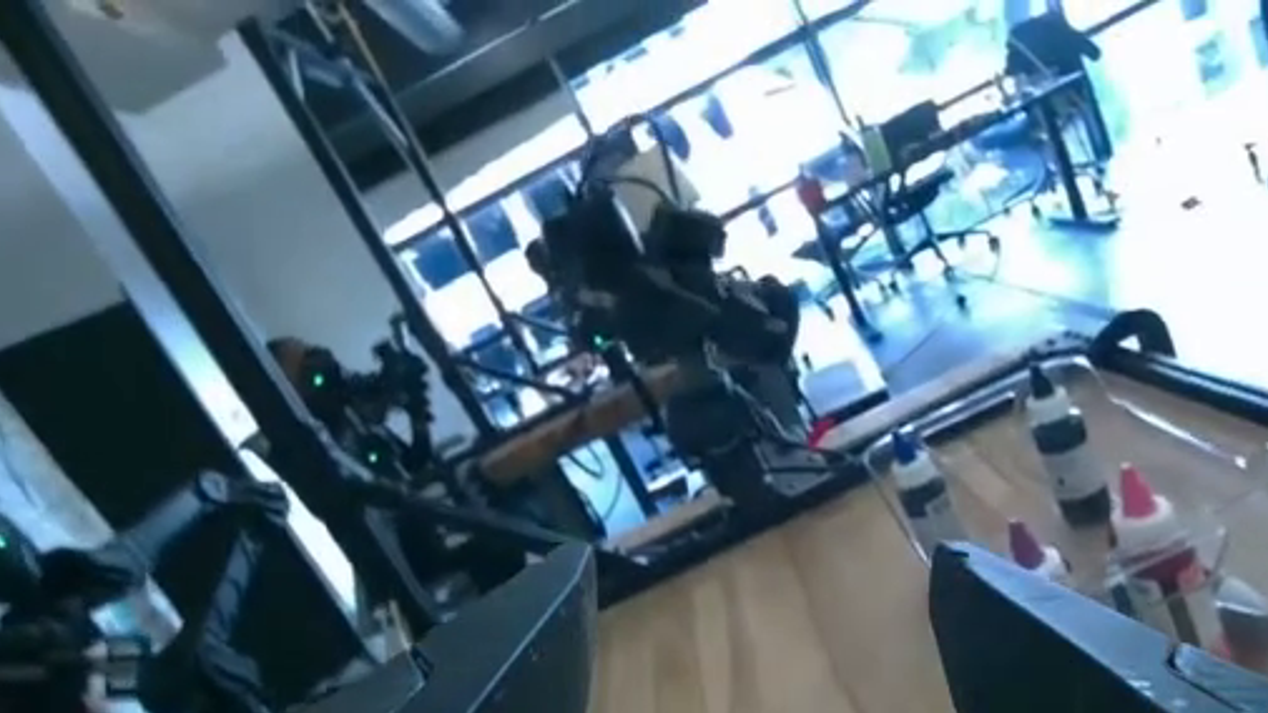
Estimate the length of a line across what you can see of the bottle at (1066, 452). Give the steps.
Physical span ≈ 11.6 cm
Edge pixels: (1034, 364), (1093, 524)
Apparent span = √((1093 - 1034)² + (524 - 364)²) = 171 px
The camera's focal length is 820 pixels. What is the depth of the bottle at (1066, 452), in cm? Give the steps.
Distance from the camera = focal length · physical span / apparent span = 820 · 11.6 / 171 = 55.6 cm
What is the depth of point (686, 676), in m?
0.639
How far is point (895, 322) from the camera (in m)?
4.221
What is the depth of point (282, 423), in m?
0.746
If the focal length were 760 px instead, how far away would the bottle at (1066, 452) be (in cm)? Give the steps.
Distance from the camera = focal length · physical span / apparent span = 760 · 11.6 / 171 = 51.6 cm
